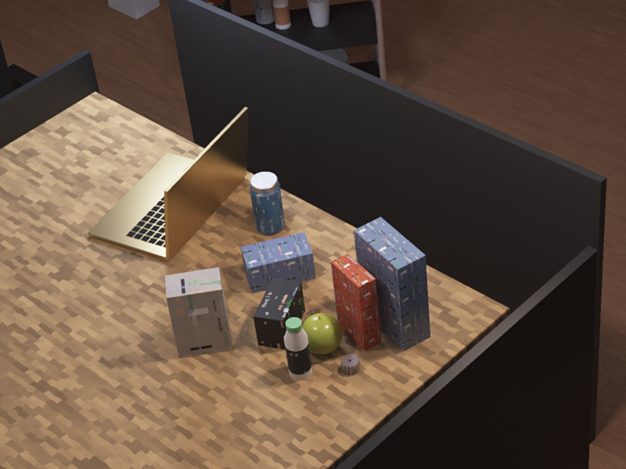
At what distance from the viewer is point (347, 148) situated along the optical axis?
135.44 inches

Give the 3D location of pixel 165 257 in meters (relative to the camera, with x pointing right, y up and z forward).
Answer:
(-0.312, -0.049, 3.033)

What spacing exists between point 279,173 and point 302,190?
0.268ft

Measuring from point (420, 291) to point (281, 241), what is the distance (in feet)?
1.234

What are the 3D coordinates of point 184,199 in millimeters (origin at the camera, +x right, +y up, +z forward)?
(-267, 72, 2982)

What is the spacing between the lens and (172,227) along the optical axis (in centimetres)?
298.4

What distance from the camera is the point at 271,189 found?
9.835ft

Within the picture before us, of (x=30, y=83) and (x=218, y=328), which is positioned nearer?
(x=218, y=328)

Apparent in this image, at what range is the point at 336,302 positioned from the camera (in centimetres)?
279.8

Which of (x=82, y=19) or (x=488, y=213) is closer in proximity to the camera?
(x=488, y=213)

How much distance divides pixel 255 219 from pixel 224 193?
0.451 feet

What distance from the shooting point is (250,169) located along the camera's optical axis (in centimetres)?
380.9

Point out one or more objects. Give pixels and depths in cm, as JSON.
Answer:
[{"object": "box", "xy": [278, 261], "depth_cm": 289.9}]

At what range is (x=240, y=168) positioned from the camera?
318.8 centimetres

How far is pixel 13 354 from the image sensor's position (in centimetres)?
286.4

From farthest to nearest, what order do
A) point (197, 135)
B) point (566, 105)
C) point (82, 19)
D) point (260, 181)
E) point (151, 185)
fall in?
1. point (82, 19)
2. point (566, 105)
3. point (197, 135)
4. point (151, 185)
5. point (260, 181)

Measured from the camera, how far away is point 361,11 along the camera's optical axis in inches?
178.14

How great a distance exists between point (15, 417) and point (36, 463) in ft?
0.445
